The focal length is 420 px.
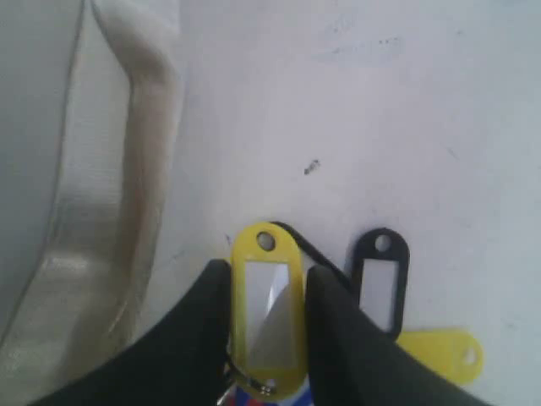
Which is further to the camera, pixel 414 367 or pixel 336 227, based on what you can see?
pixel 336 227

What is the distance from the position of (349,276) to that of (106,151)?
0.103m

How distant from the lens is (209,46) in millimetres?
150

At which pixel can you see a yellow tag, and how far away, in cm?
[267,337], 10.2 cm

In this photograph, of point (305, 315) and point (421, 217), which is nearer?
point (305, 315)

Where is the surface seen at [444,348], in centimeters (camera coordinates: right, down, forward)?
(7.3, 6.8, 17.6)

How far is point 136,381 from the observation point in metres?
0.063

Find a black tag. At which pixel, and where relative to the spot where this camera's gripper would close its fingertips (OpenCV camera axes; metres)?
[379, 283], offset (0.046, 0.008, 0.050)

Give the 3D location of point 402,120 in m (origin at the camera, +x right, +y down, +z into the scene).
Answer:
(0.052, -0.026, 0.164)

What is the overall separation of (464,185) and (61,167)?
0.498 feet

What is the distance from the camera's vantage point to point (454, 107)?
0.166m

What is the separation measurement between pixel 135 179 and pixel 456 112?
0.412ft

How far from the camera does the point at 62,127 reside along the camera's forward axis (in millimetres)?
141

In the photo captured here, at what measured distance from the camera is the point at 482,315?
17.9 centimetres

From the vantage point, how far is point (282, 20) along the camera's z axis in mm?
153

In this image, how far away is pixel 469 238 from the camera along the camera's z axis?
17.4cm

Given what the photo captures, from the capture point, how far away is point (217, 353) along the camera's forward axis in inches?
3.81

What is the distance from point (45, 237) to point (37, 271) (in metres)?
0.011

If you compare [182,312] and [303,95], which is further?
[303,95]
